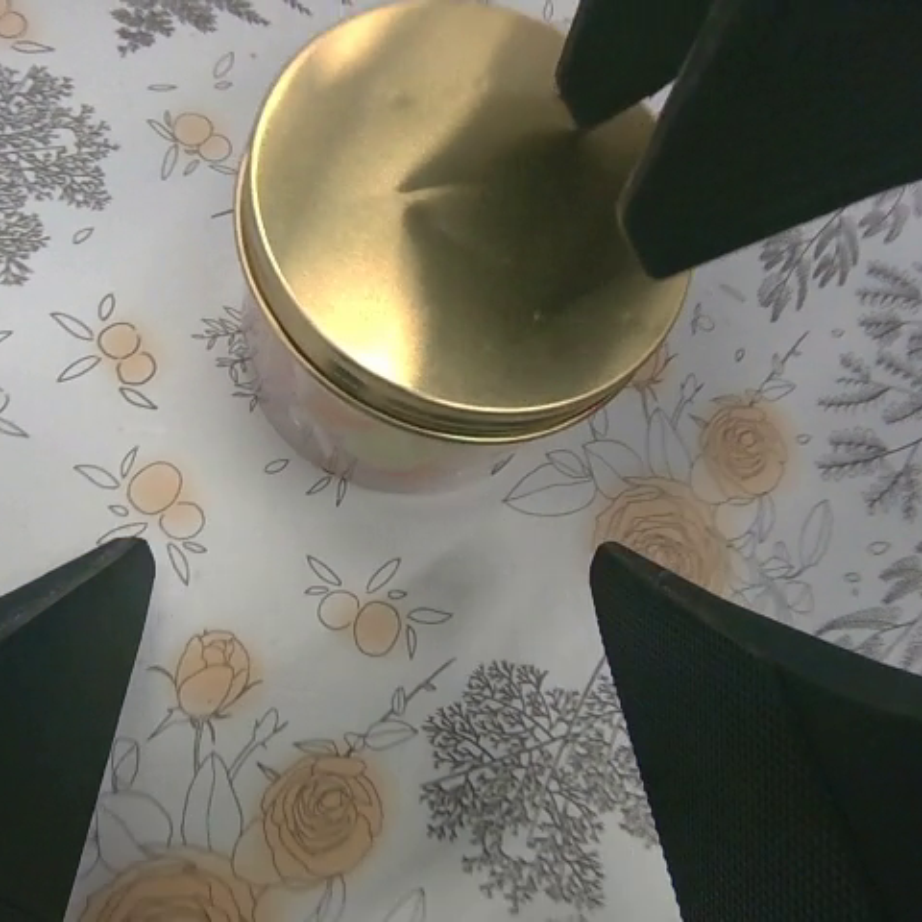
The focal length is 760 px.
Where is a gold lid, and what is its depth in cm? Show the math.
Position in the image: (436, 254)
Opposite edges: (286, 68), (631, 374)
Apparent size = sqrt((631 - 286)**2 + (374 - 68)**2) = 461 px
True size ~ 7.8 cm
Distance from the camera = focal length * true size / apparent size = 760 * 7.8 / 461 = 12.9 cm
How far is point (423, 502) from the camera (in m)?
0.18
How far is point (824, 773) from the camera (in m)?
0.07
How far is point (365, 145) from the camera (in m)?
0.13
